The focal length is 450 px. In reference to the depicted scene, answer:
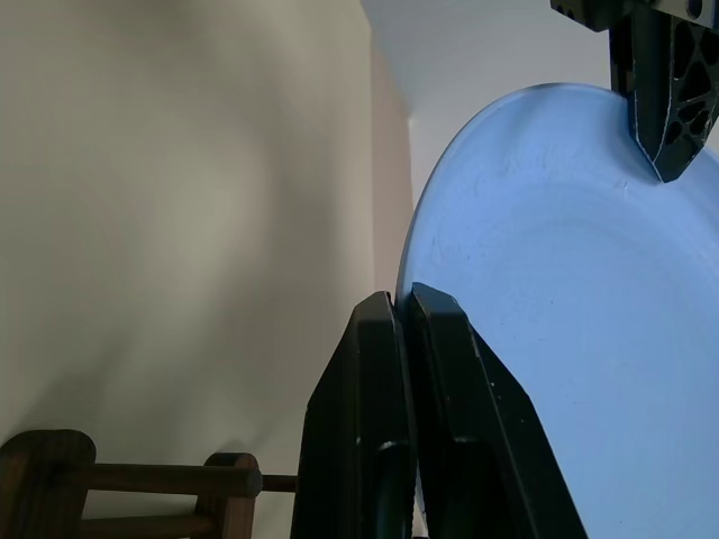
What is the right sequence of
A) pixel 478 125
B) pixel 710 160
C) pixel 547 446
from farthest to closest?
pixel 710 160 > pixel 478 125 > pixel 547 446

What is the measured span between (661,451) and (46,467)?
201 millimetres

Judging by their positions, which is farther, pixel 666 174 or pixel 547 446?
pixel 666 174

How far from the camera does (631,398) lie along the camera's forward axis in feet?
0.443

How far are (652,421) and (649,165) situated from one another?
0.094 m

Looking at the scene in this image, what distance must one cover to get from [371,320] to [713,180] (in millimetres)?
168

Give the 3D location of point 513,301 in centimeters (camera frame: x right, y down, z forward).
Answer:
(4.6, 0.9, 12.6)

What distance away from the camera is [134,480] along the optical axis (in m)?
0.143

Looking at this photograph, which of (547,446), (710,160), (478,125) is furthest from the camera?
(710,160)

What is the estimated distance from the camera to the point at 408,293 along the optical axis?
0.295ft

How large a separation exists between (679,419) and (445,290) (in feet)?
0.314

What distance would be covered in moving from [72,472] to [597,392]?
17.6cm

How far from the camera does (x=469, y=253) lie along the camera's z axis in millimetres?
123

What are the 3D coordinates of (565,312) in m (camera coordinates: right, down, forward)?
(0.064, 0.013, 0.132)

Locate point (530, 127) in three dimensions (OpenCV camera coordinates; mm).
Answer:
(55, -44, 138)

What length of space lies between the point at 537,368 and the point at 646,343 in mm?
52

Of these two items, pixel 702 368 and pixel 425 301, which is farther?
pixel 702 368

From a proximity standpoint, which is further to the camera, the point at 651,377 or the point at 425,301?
the point at 651,377

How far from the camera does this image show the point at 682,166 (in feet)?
0.545

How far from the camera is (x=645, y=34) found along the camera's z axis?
0.141 meters

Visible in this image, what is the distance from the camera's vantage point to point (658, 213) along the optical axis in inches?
6.63

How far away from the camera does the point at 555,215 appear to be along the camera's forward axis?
0.145 meters

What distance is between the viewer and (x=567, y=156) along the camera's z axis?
0.493ft
